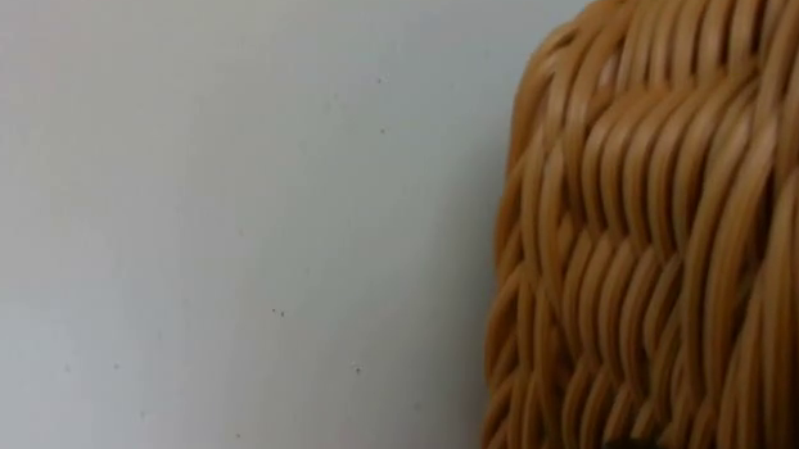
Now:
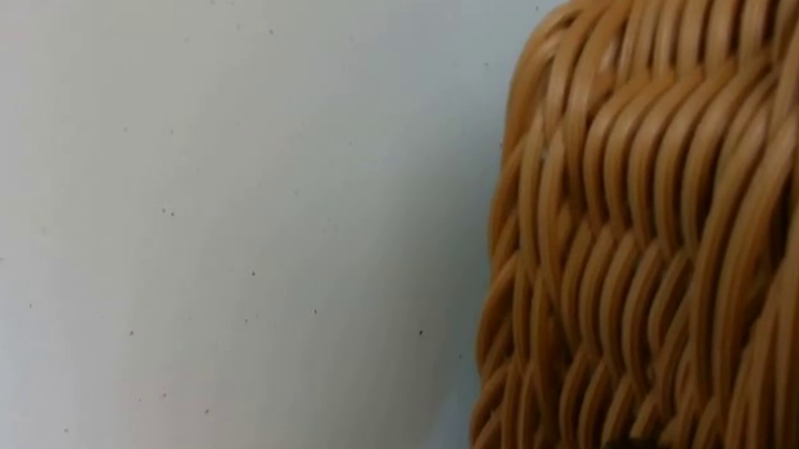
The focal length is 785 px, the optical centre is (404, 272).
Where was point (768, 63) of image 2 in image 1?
moved
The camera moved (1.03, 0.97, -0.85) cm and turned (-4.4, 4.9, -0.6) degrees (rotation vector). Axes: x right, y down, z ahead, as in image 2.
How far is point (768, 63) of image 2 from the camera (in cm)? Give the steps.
In image 1: it moved, so can't triangulate
Estimated depth ≈ 10.9 cm
